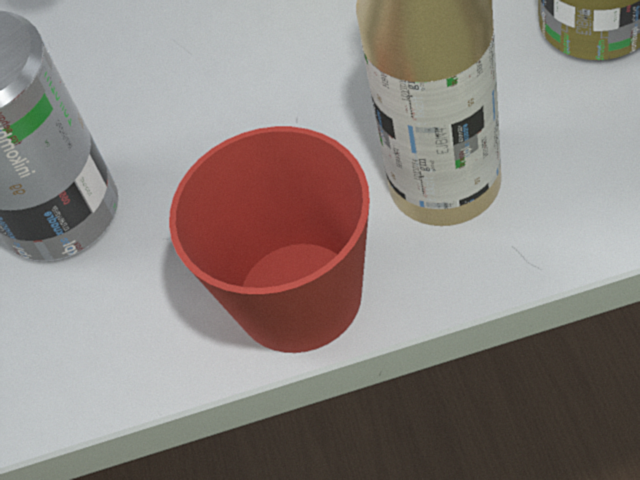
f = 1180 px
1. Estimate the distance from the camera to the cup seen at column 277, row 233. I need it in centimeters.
roughly 58.1 cm
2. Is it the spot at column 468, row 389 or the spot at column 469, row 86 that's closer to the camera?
the spot at column 469, row 86
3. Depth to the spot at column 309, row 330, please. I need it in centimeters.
roughly 53.4 cm
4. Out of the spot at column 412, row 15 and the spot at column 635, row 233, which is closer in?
the spot at column 412, row 15
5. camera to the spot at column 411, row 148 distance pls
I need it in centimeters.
roughly 53.7 cm
